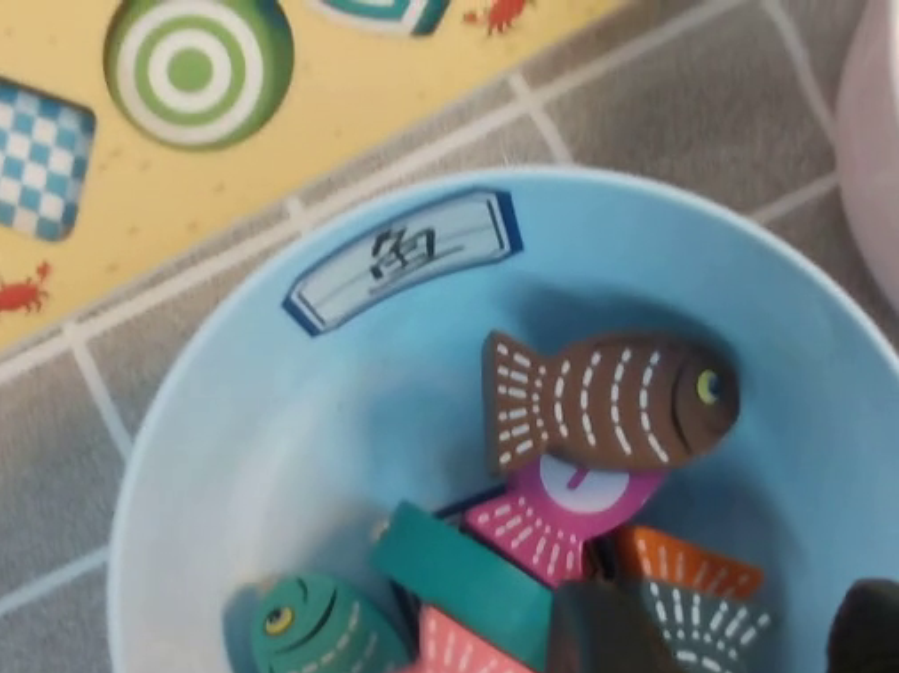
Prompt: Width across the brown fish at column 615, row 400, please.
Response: 22 millimetres

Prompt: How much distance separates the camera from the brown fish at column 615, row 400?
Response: 171 millimetres

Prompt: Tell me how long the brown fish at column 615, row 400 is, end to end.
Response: 40 millimetres

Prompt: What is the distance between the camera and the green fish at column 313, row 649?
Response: 179 millimetres

